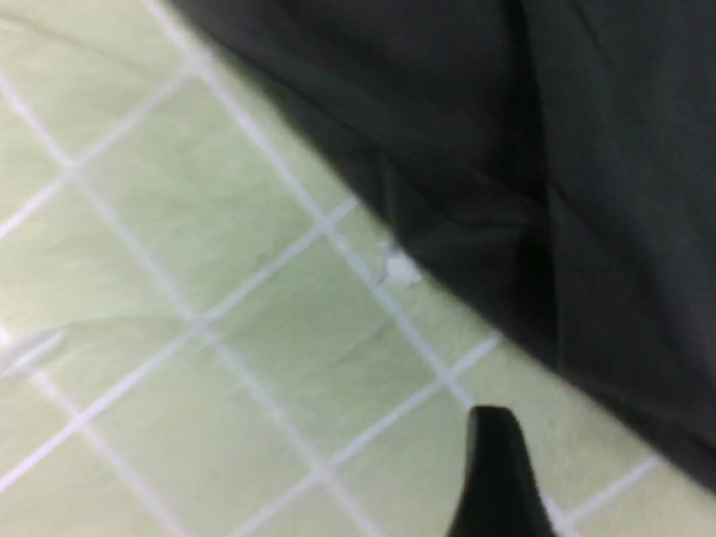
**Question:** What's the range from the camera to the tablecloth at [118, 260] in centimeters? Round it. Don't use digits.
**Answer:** Seventeen centimetres.

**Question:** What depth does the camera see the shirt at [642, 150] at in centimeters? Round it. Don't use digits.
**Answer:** Sixteen centimetres.

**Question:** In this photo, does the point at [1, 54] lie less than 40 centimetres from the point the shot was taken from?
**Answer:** Yes.

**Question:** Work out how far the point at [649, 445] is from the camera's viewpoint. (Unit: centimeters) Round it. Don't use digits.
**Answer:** Sixteen centimetres.

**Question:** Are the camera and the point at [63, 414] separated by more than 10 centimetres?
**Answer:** Yes.

